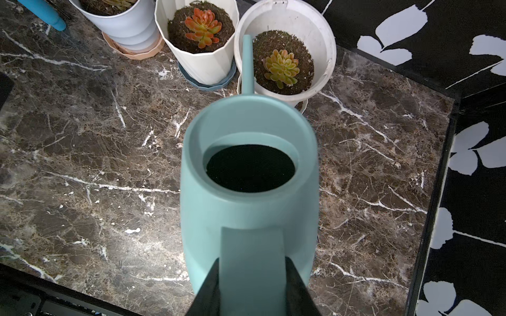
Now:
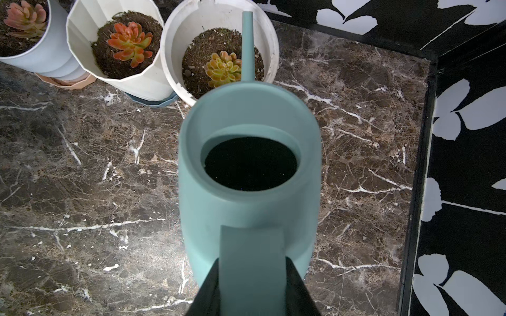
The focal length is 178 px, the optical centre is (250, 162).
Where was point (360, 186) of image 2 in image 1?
[378, 201]
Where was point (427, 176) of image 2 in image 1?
[440, 206]
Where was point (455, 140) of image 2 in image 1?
[471, 175]
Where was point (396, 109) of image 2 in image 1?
[420, 136]
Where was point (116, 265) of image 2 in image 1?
[138, 230]
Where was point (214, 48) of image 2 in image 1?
[274, 47]
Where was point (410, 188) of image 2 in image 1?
[425, 212]
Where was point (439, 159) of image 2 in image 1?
[454, 191]
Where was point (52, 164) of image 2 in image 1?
[99, 122]
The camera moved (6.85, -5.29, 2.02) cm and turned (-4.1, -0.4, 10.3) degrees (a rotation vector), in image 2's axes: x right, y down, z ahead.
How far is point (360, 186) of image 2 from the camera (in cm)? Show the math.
Same point in image 1: (378, 201)
Lens distortion: small
Corrected for the turn = (378, 201) rotated by (4.1, 0.4, -10.3) degrees = (383, 165)
Shift in x = 383 - 360 = 23 px
Pixels from centre = 383 - 250 = 133 px
Depth = (focal length * move right - pixels from centre * move ahead) / shift = (178 * 6.85 - 133 * 2.02) / 23 = (1219.3 - 268.66) / 23 = 950.64 / 23 = 41.3 cm
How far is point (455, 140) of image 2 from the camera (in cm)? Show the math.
Same point in image 1: (471, 175)
Lens distortion: small
Corrected for the turn = (471, 175) rotated by (4.1, 0.4, -10.3) degrees = (473, 122)
Shift in x = 473 - 455 = 18 px
Pixels from centre = 473 - 250 = 223 px
Depth = (focal length * move right - pixels from centre * move ahead) / shift = (178 * 6.85 - 223 * 2.02) / 18 = (1219.3 - 450.46) / 18 = 768.84 / 18 = 42.7 cm
